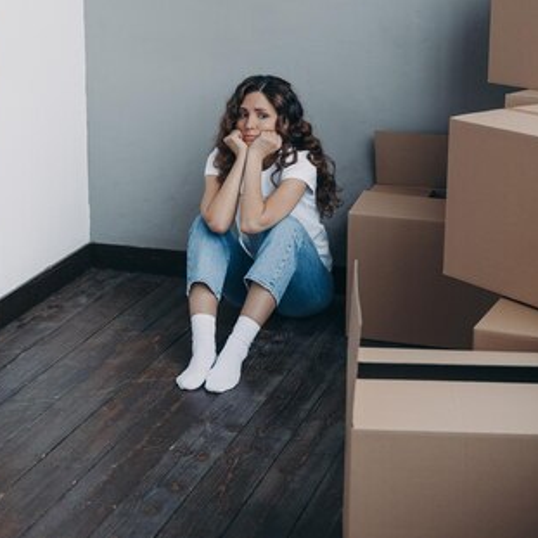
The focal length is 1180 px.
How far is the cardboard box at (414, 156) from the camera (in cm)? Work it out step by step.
Edges: (373, 160), (446, 160)
Actual size ≈ 19.3 cm
Apparent size = 446 − 373 = 73 px
Distance = focal length × actual size / apparent size = 1180 × 19.3 / 73 = 312.0 cm
